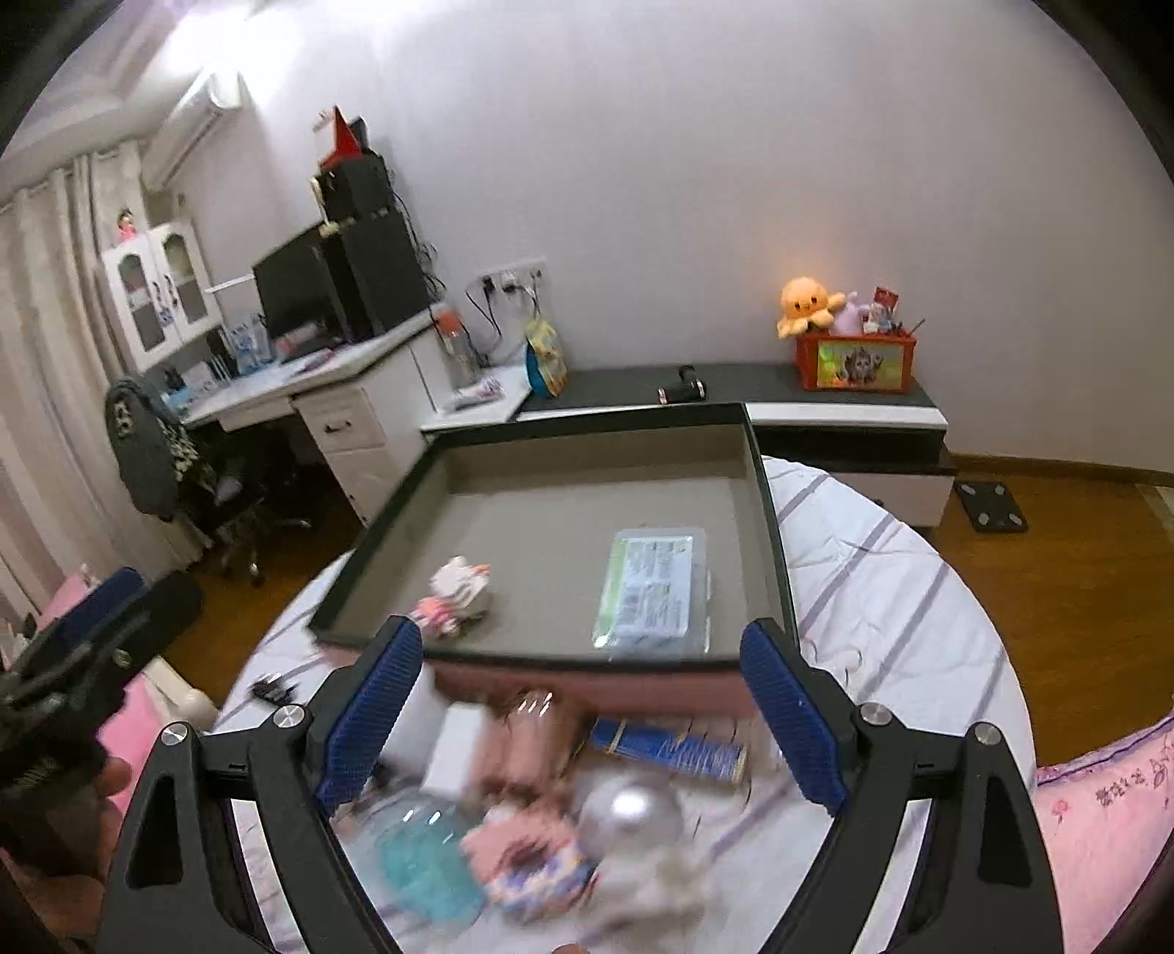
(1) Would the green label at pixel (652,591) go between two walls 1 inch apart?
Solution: No
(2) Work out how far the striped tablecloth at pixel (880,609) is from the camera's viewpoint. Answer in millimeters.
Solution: I'd say 227 millimeters.
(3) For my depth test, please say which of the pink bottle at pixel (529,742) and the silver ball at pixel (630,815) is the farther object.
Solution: The farther one is the pink bottle.
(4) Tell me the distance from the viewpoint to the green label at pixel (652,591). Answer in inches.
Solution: 9.6 inches.
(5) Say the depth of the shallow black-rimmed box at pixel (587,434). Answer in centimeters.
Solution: The camera is 38.7 centimeters from the shallow black-rimmed box at pixel (587,434).
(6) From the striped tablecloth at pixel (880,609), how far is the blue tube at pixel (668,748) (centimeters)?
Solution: 15.5 centimeters
